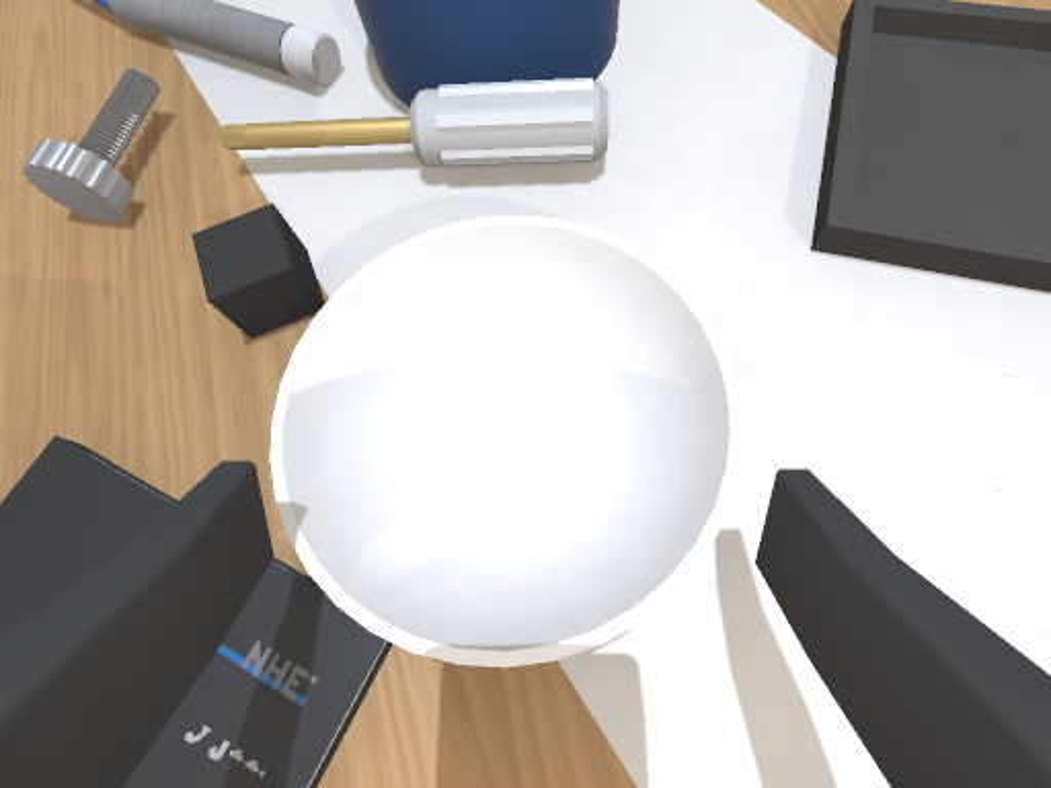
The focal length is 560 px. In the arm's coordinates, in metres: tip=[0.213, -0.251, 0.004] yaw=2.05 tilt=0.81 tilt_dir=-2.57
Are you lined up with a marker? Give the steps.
Marker: pixel (237, 35)
Spot straight below the gripper: (531, 541)
Error right in the picture ≈ -0.114 m
Error up in the picture ≈ 0.190 m
Picture right, in the arm's axes = (cos(yaw), sin(yaw)) = (cos(2.05), sin(2.05)) = (-0.461, 0.887)
Picture up, in the arm's axes = (-sin(yaw), cos(yaw)) = (-0.887, -0.461)
Move = error right × picture right + error up × picture up = -0.114 × (-0.461, 0.887) + 0.190 × (-0.887, -0.461) = (-0.116, -0.189) m
New position = tip + move = (0.213, -0.251) + (-0.116, -0.189) = (0.097, -0.440) m
Length of the move = √((-0.116)² + (-0.189)²) = 0.222 m
Lined up (within 0.02 m)? 0.222 ≥ 0.02, so no
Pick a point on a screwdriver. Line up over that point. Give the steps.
Screwdriver: pixel (464, 126)
Spot straight below the gripper: (531, 541)
Error right in the picture ≈ -0.021 m
Error up in the picture ≈ 0.128 m
Picture right, in the arm's axes = (cos(yaw), sin(yaw)) = (cos(2.05), sin(2.05)) = (-0.461, 0.887)
Picture up, in the arm's axes = (-sin(yaw), cos(yaw)) = (-0.887, -0.461)
Move = error right × picture right + error up × picture up = -0.021 × (-0.461, 0.887) + 0.128 × (-0.887, -0.461) = (-0.104, -0.078) m
New position = tip + move = (0.213, -0.251) + (-0.104, -0.078) = (0.109, -0.329) m
Length of the move = √((-0.104)² + (-0.078)²) = 0.130 m
Lined up already (within 0.02 m)? 0.130 ≥ 0.02, so no
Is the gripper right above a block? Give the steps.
Block: pixel (257, 271)
Spot straight below the gripper: (531, 541)
Error right in the picture ≈ -0.078 m
Error up in the picture ≈ 0.073 m
Picture right, in the arm's axes = (cos(yaw), sin(yaw)) = (cos(2.05), sin(2.05)) = (-0.461, 0.887)
Picture up, in the arm's axes = (-sin(yaw), cos(yaw)) = (-0.887, -0.461)
Move = error right × picture right + error up × picture up = -0.078 × (-0.461, 0.887) + 0.073 × (-0.887, -0.461) = (-0.029, -0.103) m
New position = tip + move = (0.213, -0.251) + (-0.029, -0.103) = (0.184, -0.354) m
Length of the move = √((-0.029)² + (-0.103)²) = 0.107 m
Lined up (within 0.02 m)? 0.107 ≥ 0.02, so no
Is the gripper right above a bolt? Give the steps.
Bolt: pixel (103, 142)
Spot straight below the gripper: (531, 541)
Error right in the picture ≈ -0.152 m
Error up in the picture ≈ 0.137 m
Picture right, in the arm's axes = (cos(yaw), sin(yaw)) = (cos(2.05), sin(2.05)) = (-0.461, 0.887)
Picture up, in the arm's axes = (-sin(yaw), cos(yaw)) = (-0.887, -0.461)
Move = error right × picture right + error up × picture up = -0.152 × (-0.461, 0.887) + 0.137 × (-0.887, -0.461) = (-0.051, -0.198) m
New position = tip + move = (0.213, -0.251) + (-0.051, -0.198) = (0.162, -0.449) m
Length of the move = √((-0.051)² + (-0.198)²) = 0.204 m
Lined up (within 0.02 m)? 0.204 ≥ 0.02, so no
